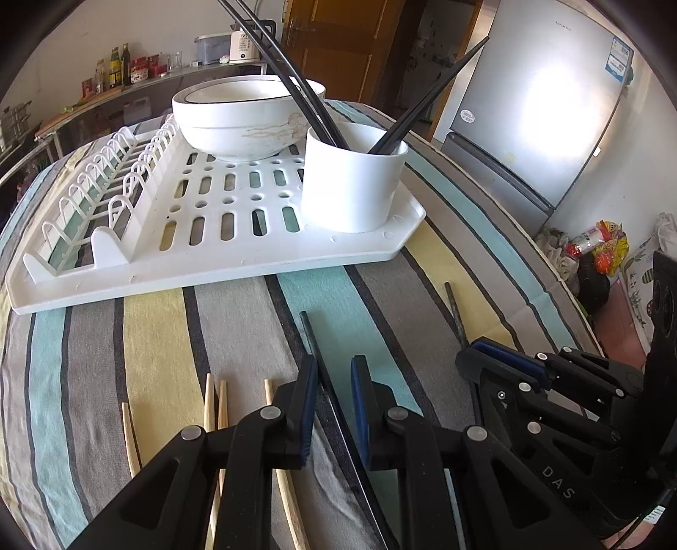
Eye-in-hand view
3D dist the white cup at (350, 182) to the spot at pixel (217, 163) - 16.2 cm
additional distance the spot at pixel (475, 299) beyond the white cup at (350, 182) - 3.7 cm
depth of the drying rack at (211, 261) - 14.3 cm
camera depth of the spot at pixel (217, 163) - 21.8 cm
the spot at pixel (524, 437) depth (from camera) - 7.5 cm
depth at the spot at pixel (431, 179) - 28.4 cm
